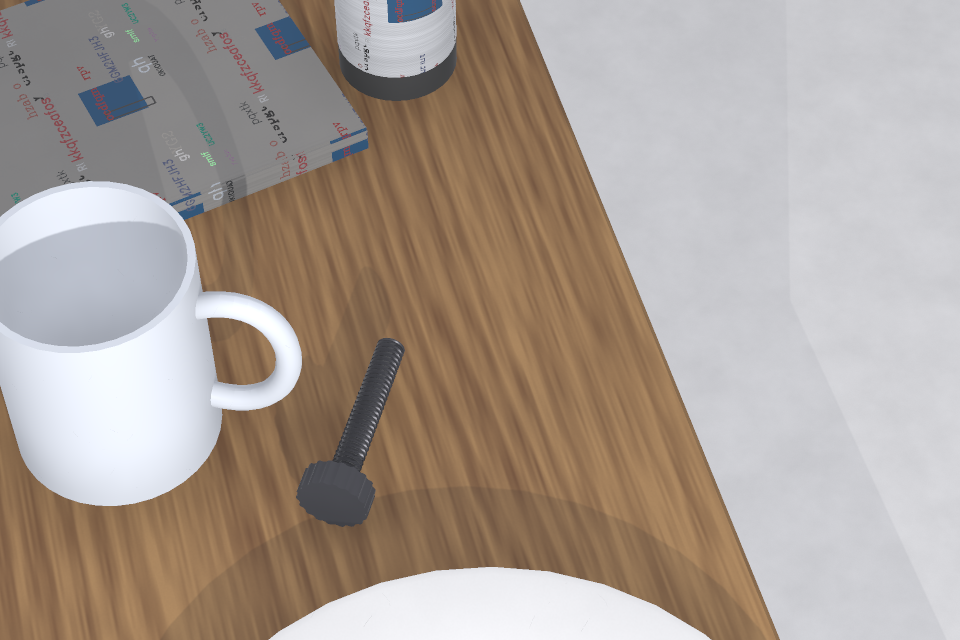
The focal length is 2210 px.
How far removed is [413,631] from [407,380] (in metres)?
0.13

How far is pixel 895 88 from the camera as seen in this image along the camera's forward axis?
2.26 metres

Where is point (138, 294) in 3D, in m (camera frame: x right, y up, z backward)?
(-0.137, 0.010, -0.883)

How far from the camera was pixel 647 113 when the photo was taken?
88.18 inches

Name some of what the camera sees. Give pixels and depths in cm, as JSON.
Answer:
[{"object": "mug", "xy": [132, 384], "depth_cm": 80.7}]

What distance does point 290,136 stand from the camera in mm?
967

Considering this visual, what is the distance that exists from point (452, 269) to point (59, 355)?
20.6 centimetres

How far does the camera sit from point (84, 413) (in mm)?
814

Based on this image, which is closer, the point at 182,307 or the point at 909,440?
the point at 182,307

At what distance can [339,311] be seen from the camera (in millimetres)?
922

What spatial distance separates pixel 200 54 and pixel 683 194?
47.93 inches

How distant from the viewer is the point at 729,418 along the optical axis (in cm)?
200.3

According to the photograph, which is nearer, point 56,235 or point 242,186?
point 56,235

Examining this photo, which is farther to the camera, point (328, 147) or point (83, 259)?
point (328, 147)

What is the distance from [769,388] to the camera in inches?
79.66

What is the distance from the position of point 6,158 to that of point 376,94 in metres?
0.17

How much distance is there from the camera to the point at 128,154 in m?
0.96

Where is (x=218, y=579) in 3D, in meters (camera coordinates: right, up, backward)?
(-0.100, -0.099, -0.841)
